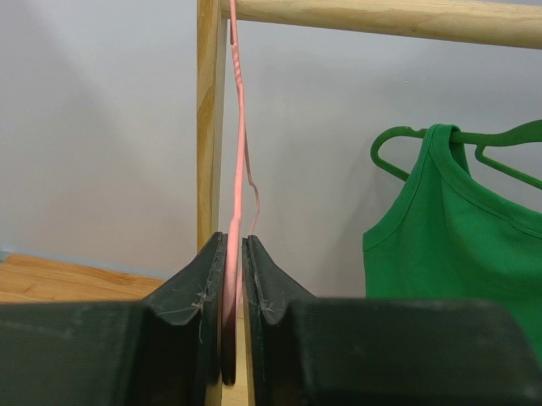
Give the distance from the end effector fingertips to the fabric at (457,244). Measure in mm. Roughly is fine. Just the number. 364
